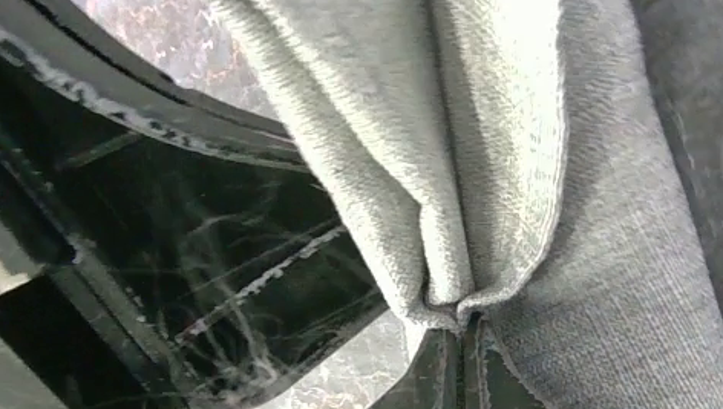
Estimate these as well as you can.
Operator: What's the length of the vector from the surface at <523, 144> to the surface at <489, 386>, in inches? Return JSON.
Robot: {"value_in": 1.9}
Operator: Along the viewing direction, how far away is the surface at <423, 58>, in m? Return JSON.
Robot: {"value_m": 0.124}
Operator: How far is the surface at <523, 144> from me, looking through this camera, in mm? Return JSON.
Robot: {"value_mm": 122}
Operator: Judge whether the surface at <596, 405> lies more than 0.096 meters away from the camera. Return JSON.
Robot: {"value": true}
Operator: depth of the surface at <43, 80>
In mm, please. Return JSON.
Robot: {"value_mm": 118}
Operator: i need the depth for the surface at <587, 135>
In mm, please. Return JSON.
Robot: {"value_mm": 122}
